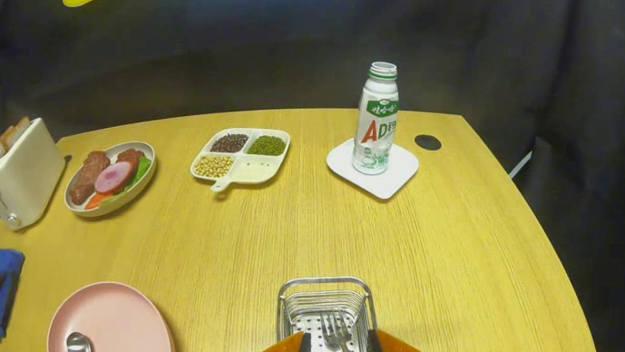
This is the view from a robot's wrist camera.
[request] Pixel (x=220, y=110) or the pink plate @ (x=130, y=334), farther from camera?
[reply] Pixel (x=220, y=110), by depth.
